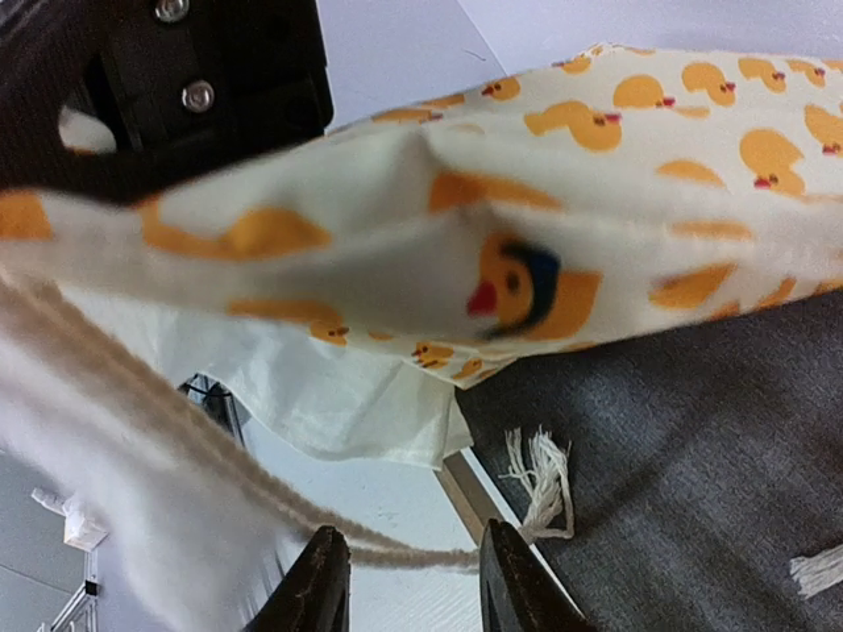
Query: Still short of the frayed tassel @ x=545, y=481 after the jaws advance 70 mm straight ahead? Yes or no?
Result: yes
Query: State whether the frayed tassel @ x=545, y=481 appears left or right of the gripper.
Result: I'm going with right.
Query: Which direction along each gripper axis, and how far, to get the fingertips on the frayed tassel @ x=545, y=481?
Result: You'd move 79 mm right, 110 mm down and 120 mm forward.
